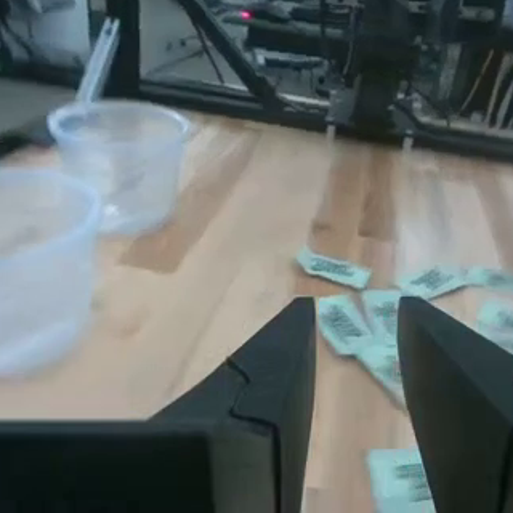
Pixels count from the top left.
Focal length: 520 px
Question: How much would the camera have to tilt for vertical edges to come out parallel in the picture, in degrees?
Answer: 32°

